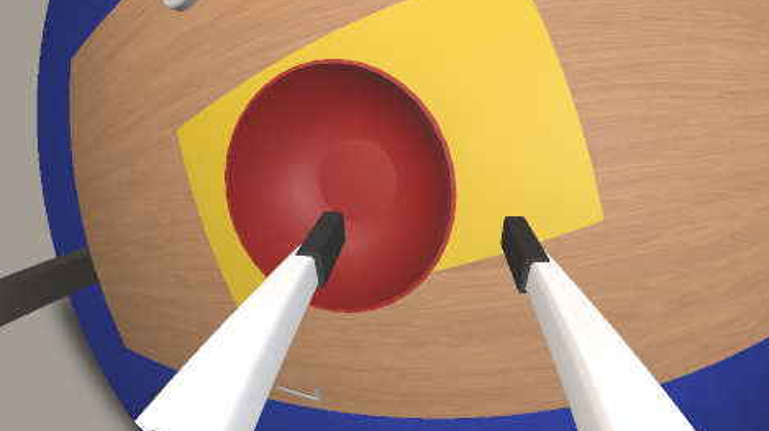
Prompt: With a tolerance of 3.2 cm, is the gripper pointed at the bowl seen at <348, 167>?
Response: no

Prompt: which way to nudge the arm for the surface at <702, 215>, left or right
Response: right

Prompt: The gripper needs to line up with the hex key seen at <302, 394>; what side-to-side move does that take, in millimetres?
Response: 156 mm to the left

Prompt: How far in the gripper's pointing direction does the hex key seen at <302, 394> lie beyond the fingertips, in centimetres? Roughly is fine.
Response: 10 cm

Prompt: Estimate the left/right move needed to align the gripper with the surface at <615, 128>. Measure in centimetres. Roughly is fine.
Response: 16 cm to the right

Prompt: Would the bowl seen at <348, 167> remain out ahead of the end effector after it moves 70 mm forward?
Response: yes

